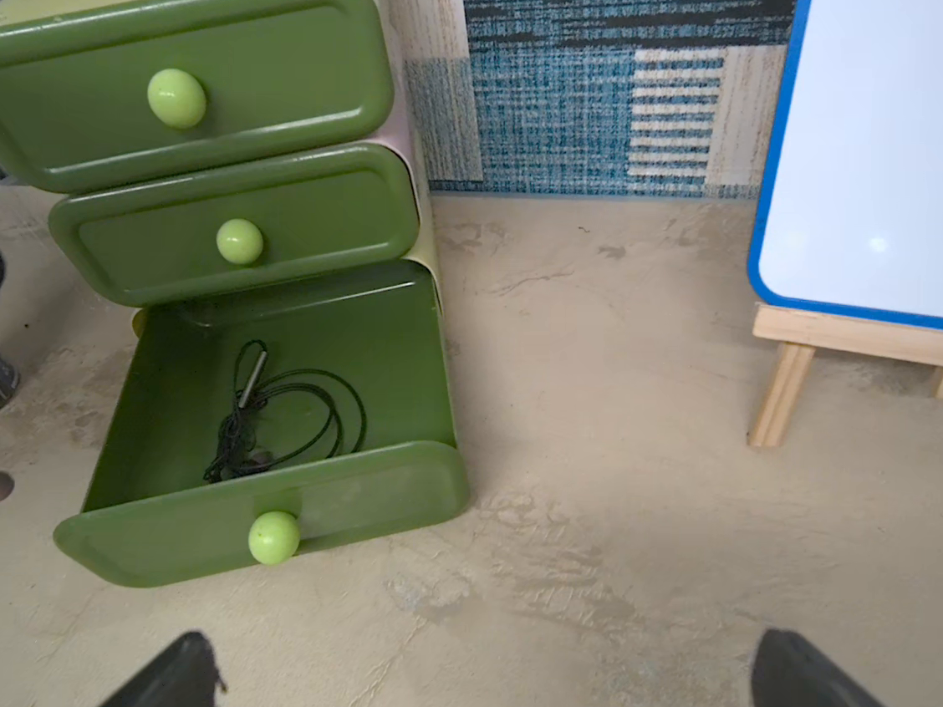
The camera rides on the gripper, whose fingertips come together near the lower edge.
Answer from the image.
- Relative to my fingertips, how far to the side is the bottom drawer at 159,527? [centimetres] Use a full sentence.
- The left/right gap between the gripper fingers and the bottom drawer at 159,527 measures 16.5 centimetres to the left.
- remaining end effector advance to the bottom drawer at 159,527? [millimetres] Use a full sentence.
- Along the tool axis, the bottom drawer at 159,527 sits beyond the tool tip by 149 millimetres.
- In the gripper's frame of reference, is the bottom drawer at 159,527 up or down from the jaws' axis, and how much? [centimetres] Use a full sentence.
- The up/down move of the end effector in its own frame that lines it up with the bottom drawer at 159,527 is 11.2 centimetres down.
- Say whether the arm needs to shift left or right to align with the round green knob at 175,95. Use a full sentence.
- To center on the round green knob at 175,95, the arm must translate left.
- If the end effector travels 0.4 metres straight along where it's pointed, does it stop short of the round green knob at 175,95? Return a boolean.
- false
